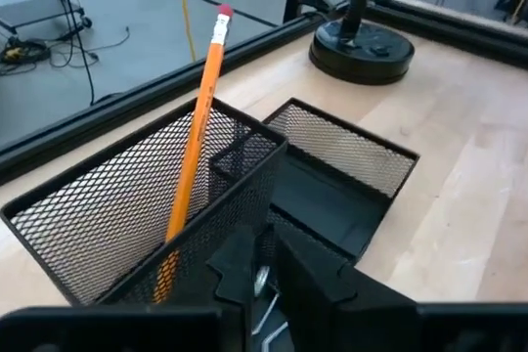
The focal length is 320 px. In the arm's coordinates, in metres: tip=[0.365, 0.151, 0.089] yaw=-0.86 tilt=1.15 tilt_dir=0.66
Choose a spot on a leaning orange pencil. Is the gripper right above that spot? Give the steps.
Leaning orange pencil: pixel (193, 137)
Going straight down, the gripper lands at: (234, 336)
Offset right in the picture ≈ -0.028 m
Offset up in the picture ≈ 0.062 m
Picture right, in the arm's axes = (cos(yaw), sin(yaw)) = (cos(-0.86), sin(-0.86)) = (0.652, -0.758)
Picture up, in the arm's axes = (-sin(yaw), cos(yaw)) = (0.758, 0.652)
Move = offset right * picture right + offset up * picture up = -0.028 * (0.652, -0.758) + 0.062 * (0.758, 0.652) = (0.029, 0.062) m
Target = tip + move = (0.365, 0.151) + (0.029, 0.062) = (0.394, 0.213) m
Distance to move = sqrt(0.029^2 + 0.062^2) = 0.068 m
Lined up (within 0.02 m)? 0.068 >= 0.02, so no
